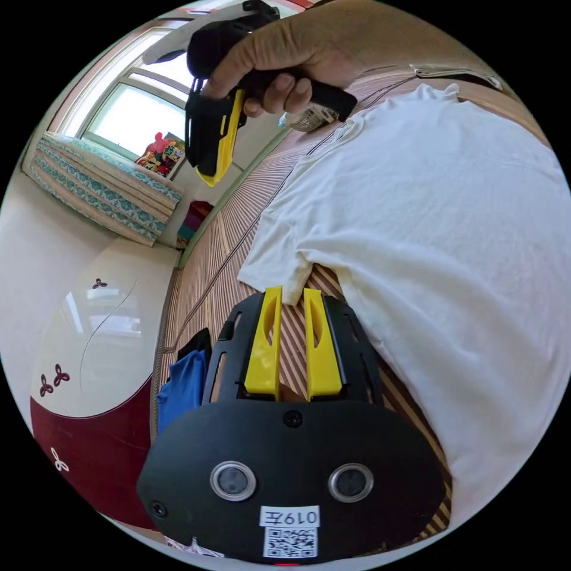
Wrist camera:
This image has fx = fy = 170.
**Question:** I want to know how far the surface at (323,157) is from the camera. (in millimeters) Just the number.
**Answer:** 334

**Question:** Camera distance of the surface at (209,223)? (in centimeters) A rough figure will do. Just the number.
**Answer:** 116

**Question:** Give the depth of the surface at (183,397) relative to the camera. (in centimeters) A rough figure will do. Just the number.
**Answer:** 34

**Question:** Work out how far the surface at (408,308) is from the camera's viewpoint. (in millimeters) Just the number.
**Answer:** 132

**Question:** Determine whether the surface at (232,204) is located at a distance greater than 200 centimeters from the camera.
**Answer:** no

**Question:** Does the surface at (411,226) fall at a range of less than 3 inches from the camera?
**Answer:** no

